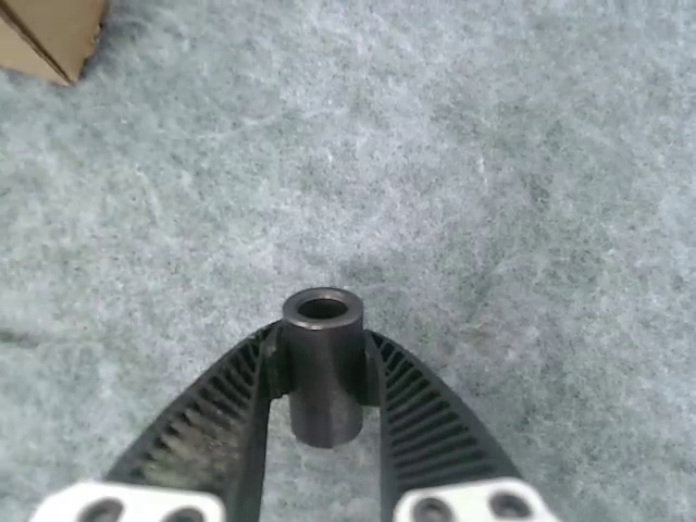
- sensor-to-pixel <550, 211> distance: 16 centimetres
- closer: pixel <663, 185> or pixel <11, 185>: pixel <11, 185>
- pixel <636, 53> depth from viewpoint: 17 centimetres
- Distance (pixel <663, 185>, pixel <381, 133>): 10 centimetres
- pixel <550, 211>–pixel <496, 214> distance: 2 centimetres
